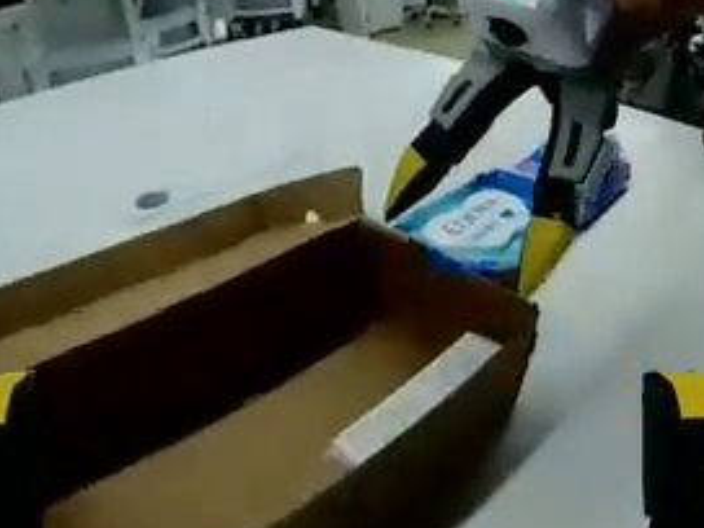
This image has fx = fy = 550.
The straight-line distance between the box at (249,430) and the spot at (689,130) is 75.4 cm.
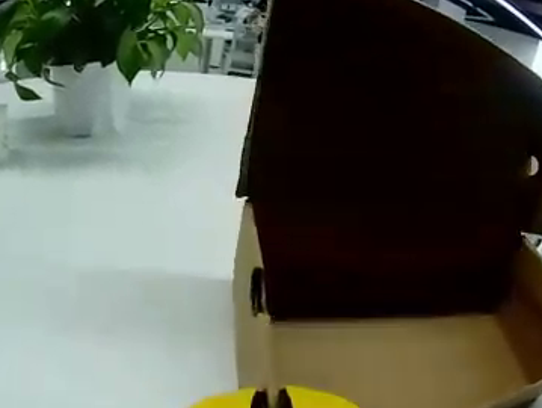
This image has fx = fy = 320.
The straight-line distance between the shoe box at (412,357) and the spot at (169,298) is 19.8 cm.
